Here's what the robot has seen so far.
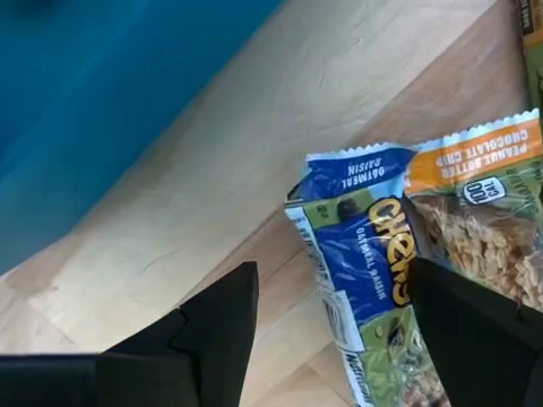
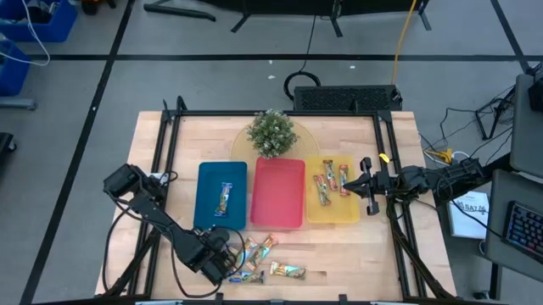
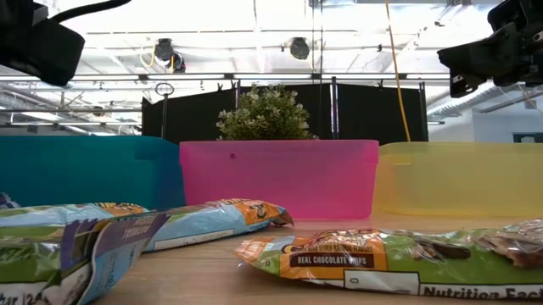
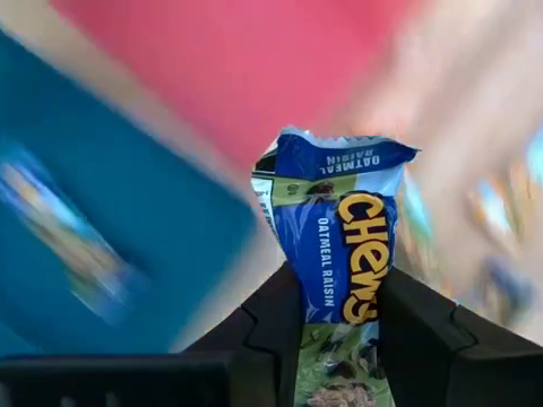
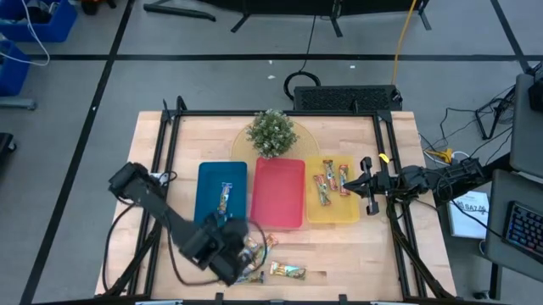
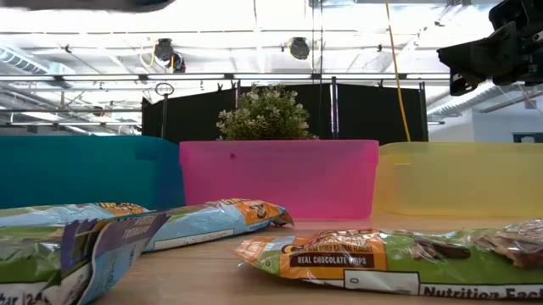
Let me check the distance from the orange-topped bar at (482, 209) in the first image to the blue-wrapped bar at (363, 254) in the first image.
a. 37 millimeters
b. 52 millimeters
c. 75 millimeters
a
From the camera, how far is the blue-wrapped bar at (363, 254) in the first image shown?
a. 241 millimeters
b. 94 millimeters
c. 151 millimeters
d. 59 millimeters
b
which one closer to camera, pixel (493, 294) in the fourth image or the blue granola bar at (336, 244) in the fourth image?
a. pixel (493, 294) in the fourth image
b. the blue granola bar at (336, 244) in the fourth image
b
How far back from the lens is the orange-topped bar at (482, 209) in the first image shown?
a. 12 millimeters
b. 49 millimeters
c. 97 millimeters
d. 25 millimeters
c
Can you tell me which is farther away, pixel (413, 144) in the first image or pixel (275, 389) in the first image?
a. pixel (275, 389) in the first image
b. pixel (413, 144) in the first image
a
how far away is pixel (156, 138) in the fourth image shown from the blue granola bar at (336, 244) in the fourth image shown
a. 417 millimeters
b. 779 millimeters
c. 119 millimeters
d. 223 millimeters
d
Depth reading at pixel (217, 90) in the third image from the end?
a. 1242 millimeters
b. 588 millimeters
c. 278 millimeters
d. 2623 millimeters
c
